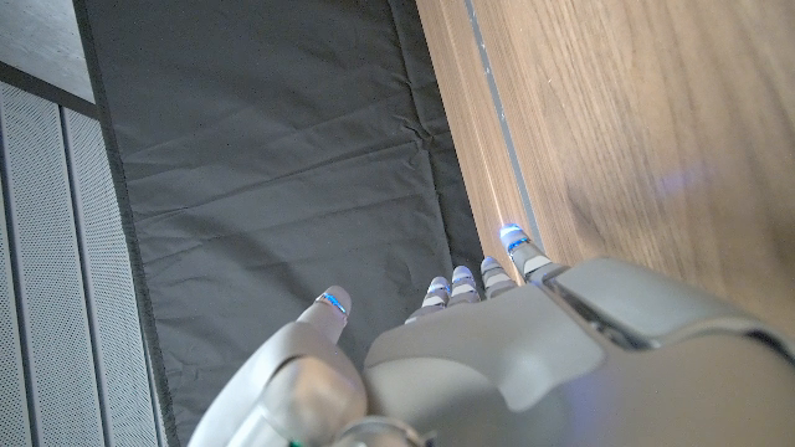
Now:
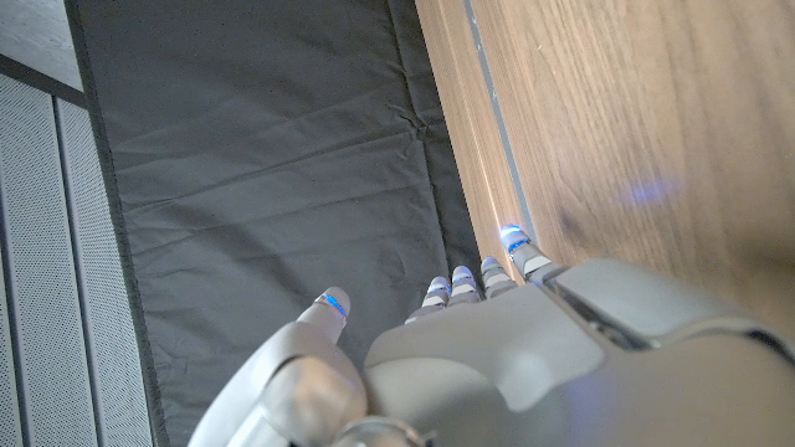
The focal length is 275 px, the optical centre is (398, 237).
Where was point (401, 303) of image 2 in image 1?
[407, 308]
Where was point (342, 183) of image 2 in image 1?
[349, 192]
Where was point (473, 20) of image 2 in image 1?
[482, 44]
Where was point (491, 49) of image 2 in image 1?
[500, 73]
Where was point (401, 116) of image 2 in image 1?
[407, 126]
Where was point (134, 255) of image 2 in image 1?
[145, 264]
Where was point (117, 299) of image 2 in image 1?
[123, 306]
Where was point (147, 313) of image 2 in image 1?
[158, 321]
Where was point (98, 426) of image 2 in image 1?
[106, 432]
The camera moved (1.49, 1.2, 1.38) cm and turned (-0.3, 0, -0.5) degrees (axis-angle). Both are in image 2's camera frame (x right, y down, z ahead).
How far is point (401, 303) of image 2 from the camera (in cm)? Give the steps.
Same point in image 1: (407, 308)
Lens distortion: small
Without the rotation = (407, 308) rotated by (0.3, 0, 0.5) degrees = (406, 307)
Shift in x = 406 − 401 = 5 px, too small to triangulate
Estimated depth ≈ 60.4 cm
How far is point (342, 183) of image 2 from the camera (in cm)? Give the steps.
Same point in image 1: (349, 192)
Lens distortion: small
Without the rotation = (349, 192) rotated by (0.3, 0, 0.5) degrees = (349, 190)
Shift in x = 349 − 342 = 7 px, too small to triangulate
Estimated depth ≈ 61.9 cm
